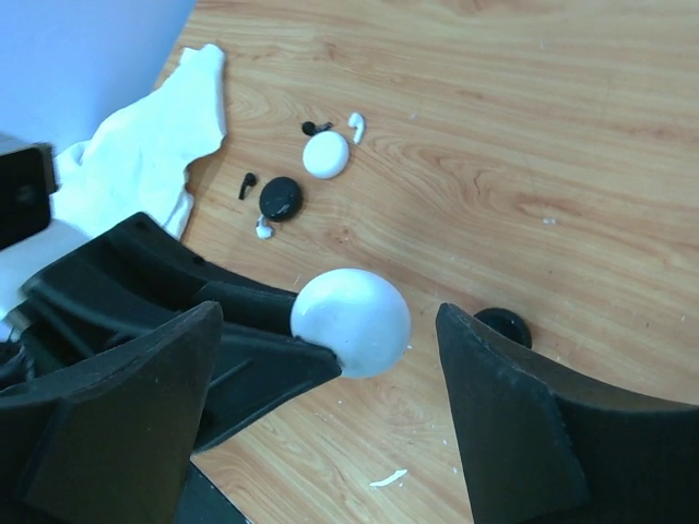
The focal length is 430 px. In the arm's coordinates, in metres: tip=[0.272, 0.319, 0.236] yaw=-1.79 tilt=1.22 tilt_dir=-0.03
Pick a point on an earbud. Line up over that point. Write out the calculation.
Earbud: at (355, 122)
Where the gripper would land: (346, 321)
Gap right in the picture ≈ -0.084 m (as if seen from straight overhead; perspective puts the point's pixel right of the landing spot)
Gap up in the picture ≈ 0.236 m
Picture right, in the arm's axes = (cos(yaw), sin(yaw)) = (cos(-1.79), sin(-1.79)) = (-0.217, -0.976)
Picture up, in the arm's axes = (-sin(yaw), cos(yaw)) = (0.976, -0.217)
Move = gap right × picture right + gap up × picture up = -0.084 × (-0.217, -0.976) + 0.236 × (0.976, -0.217) = (0.249, 0.031) m
Target = tip + move = (0.272, 0.319) + (0.249, 0.031) = (0.521, 0.350) m
Length of the move = √(0.249² + 0.031²) = 0.251 m
Lined up before moving (within 0.02 m)? 0.251 ≥ 0.02, so no
